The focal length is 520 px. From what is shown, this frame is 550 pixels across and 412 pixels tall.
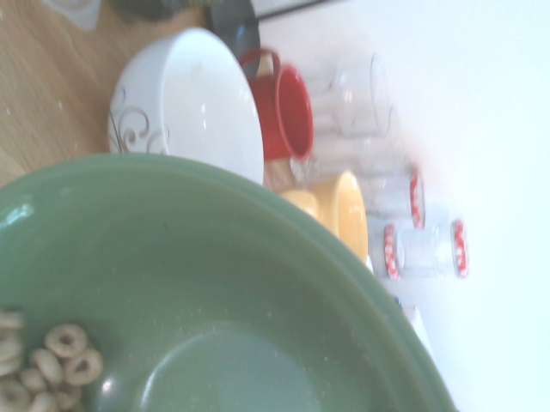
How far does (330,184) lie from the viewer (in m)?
0.451

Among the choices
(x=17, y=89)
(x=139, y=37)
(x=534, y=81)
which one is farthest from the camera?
(x=534, y=81)

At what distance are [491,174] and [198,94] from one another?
0.401 m

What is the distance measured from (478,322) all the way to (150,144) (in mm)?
576

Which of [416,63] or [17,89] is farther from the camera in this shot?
[416,63]

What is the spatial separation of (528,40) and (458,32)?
0.075 m

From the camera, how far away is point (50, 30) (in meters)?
0.320

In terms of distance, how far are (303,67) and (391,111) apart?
0.396 feet

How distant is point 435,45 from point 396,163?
0.477 feet

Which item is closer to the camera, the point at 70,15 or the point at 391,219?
the point at 70,15

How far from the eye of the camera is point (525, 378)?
726 mm

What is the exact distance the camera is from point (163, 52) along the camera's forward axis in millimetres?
317

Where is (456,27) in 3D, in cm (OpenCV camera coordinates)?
(20.3, -19.6, 59.3)

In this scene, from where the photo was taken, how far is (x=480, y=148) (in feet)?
2.078

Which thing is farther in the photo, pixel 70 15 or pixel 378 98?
pixel 378 98

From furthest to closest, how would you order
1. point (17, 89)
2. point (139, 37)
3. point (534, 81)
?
1. point (534, 81)
2. point (139, 37)
3. point (17, 89)

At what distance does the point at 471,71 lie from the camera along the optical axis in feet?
1.987

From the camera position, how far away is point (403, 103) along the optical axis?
25.19 inches

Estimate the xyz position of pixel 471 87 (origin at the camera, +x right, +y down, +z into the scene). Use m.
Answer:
(0.227, -0.132, 0.612)

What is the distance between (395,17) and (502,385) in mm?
524

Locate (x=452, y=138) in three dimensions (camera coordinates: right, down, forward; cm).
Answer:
(21.5, -7.6, 63.9)

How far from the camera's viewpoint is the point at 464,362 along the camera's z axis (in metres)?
0.746

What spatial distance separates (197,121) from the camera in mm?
419
